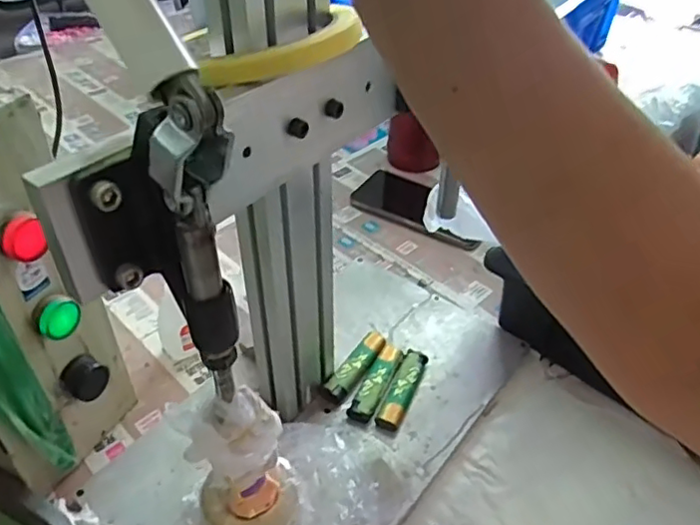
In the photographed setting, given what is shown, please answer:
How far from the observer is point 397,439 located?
480 mm

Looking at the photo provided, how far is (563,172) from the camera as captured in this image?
0.200 meters

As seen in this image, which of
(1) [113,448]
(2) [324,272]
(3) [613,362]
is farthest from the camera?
(1) [113,448]

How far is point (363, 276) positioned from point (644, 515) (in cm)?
32.0

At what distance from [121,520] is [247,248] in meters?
0.221

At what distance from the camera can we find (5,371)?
36.9 cm

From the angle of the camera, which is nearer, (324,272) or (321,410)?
(324,272)

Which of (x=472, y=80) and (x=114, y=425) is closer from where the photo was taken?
(x=472, y=80)

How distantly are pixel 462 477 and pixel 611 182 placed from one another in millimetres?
330

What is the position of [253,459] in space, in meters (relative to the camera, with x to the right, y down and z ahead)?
(-0.052, 0.107, 0.322)

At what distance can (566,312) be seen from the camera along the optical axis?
0.786ft

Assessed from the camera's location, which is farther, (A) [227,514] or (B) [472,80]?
(A) [227,514]

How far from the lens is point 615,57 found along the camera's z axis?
3.459ft

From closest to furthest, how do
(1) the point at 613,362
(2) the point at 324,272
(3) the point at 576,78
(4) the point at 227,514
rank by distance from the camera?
(3) the point at 576,78 → (1) the point at 613,362 → (4) the point at 227,514 → (2) the point at 324,272

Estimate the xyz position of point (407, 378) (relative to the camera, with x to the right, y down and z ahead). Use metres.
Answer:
(0.049, 0.100, 0.508)

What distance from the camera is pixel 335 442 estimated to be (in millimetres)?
457

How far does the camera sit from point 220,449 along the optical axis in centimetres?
31.0

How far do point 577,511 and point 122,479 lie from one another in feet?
1.134

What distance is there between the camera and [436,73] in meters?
0.194

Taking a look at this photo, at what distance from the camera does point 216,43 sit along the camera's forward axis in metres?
0.298

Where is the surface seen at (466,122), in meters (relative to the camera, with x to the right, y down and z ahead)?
(0.040, -0.048, 0.203)

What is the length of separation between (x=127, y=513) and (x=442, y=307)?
0.327 meters
